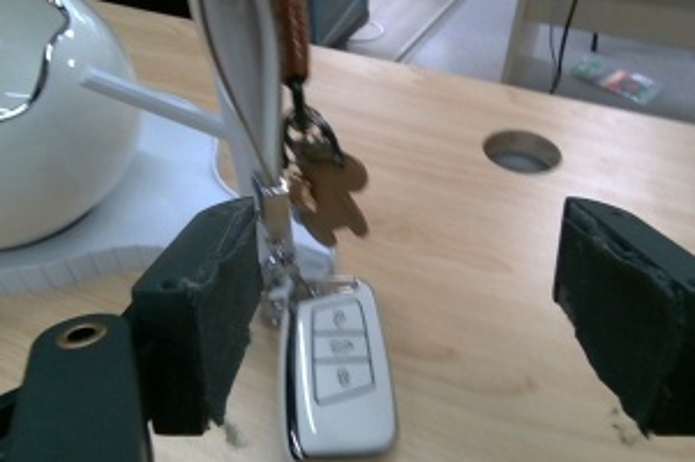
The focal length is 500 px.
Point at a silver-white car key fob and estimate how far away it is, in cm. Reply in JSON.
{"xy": [338, 386], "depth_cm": 17.0}
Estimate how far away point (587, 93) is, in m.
1.812
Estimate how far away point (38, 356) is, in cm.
6.0
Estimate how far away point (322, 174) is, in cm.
19.9
